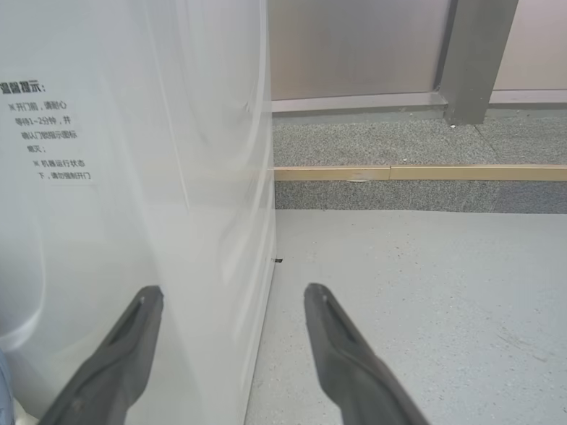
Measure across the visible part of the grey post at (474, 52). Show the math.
True size ~ 14.0 cm
Opposite edges: (446, 47), (502, 58)
Size in the image = sqrt((502 - 446)**2 + (58 - 47)**2) = 57 px
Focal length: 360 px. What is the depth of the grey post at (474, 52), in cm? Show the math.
Depth = focal length * true size / size in the image = 360 * 14.0 / 57 = 88.4 cm
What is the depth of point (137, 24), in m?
0.166
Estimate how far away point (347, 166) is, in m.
0.843
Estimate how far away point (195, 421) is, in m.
0.337
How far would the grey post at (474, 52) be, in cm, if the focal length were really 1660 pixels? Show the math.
Depth = focal length * true size / size in the image = 1660 * 14.0 / 57 = 407.7 cm
